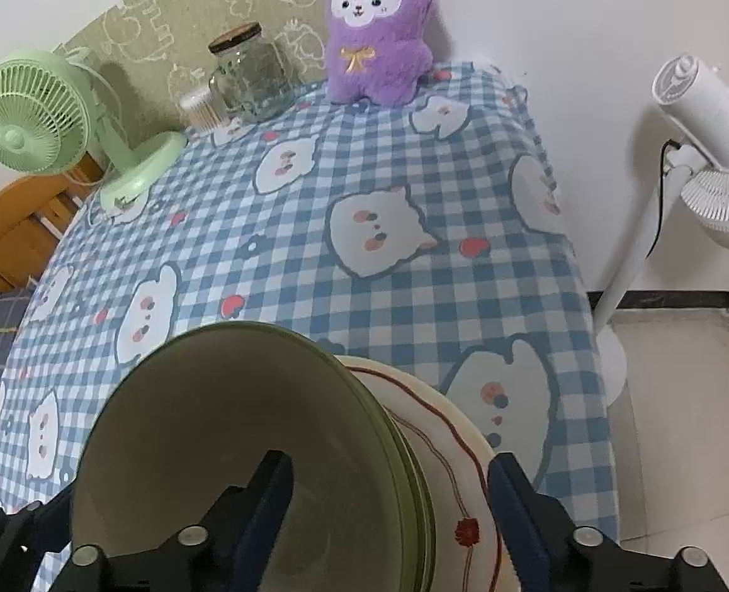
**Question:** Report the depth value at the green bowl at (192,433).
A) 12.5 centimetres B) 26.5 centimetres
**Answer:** A

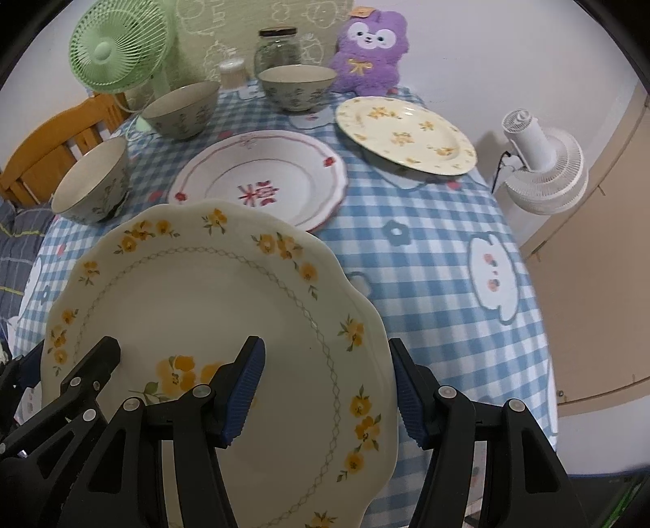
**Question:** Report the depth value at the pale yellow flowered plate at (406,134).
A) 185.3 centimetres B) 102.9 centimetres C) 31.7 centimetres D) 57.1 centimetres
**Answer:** C

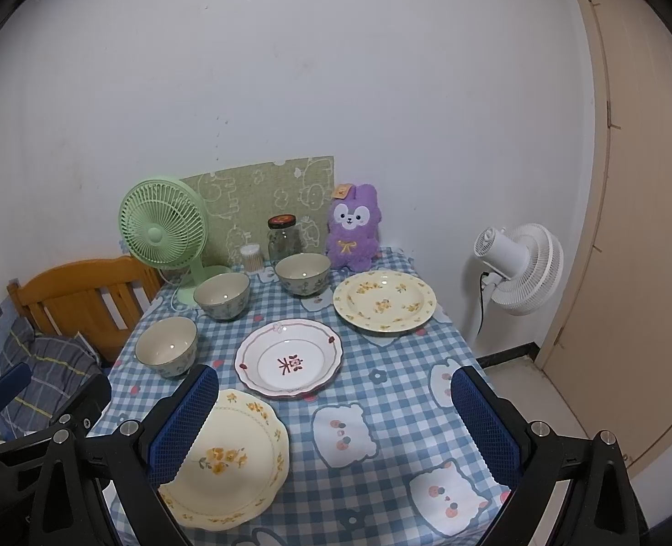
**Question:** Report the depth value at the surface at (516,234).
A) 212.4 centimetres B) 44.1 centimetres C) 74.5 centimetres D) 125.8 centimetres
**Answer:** C

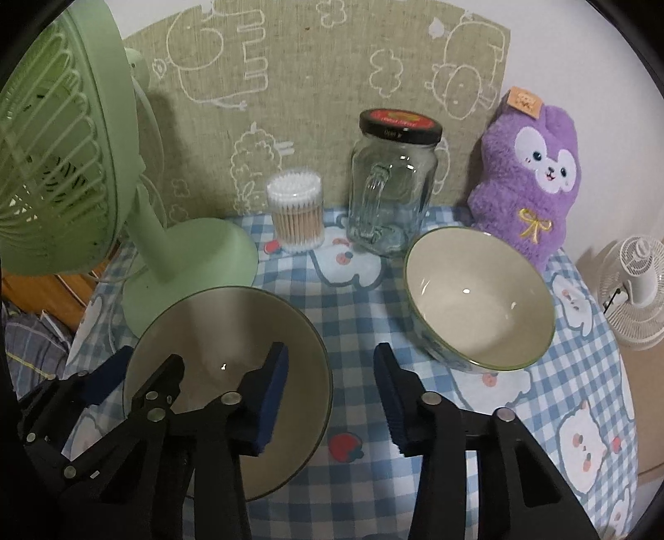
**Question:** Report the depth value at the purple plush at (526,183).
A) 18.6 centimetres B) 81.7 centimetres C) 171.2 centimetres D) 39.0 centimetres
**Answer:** A

